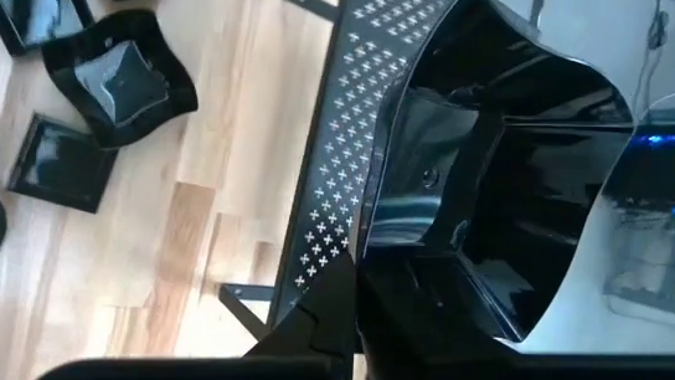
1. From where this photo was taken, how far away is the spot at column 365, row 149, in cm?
29.8 cm
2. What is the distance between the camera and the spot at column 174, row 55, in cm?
31.7 cm
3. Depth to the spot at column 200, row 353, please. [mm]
389 mm
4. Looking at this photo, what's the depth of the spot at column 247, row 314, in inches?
12.7 in
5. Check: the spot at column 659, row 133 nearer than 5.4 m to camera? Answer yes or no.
yes
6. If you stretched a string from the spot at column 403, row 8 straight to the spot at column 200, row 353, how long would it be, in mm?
360 mm
